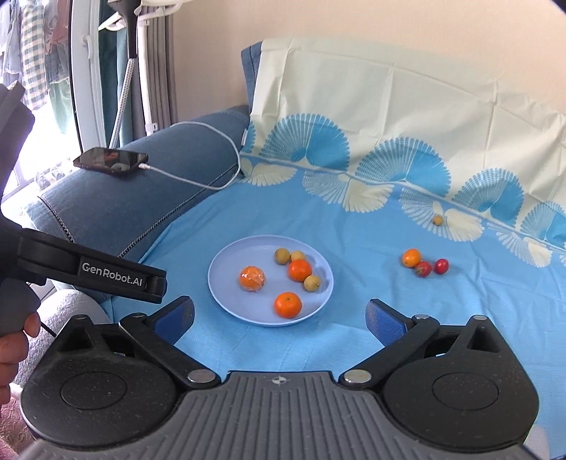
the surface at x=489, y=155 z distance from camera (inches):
21
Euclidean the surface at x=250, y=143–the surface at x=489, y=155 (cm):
69
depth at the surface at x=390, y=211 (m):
0.62
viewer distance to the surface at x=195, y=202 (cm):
58
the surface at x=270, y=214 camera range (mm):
580
